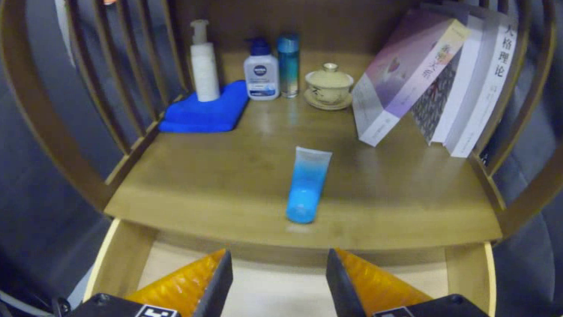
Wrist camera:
Q1. What's the z-distance of the counter seen at column 220, row 185 from the camera? A rough figure will do.
A1. 29 centimetres

Q2. Which has the larger depth value, the blue cloth seen at column 205, row 112 or the blue tube seen at column 306, row 184?
A2. the blue cloth

Q3. distance from camera to the white pump bottle seen at column 205, row 65? A rough figure will do.
A3. 40 centimetres

Q4. Next, the distance between the counter seen at column 220, row 185 and the spot at column 327, row 27. A rough figure will do.
A4. 34 centimetres

Q5. Tell me how far into the scene the lidded cup seen at column 330, row 86 sits, measured from the camera. A rough figure will do.
A5. 37 centimetres

Q6. what depth is the spot at column 191, row 102 at
A rough figure will do.
A6. 42 centimetres

Q7. Estimate depth: the spot at column 265, row 65. A rough figure will do.
A7. 38 centimetres

Q8. What's the distance to the spot at column 327, row 27 from the camera position? A rough figure will do.
A8. 36 centimetres

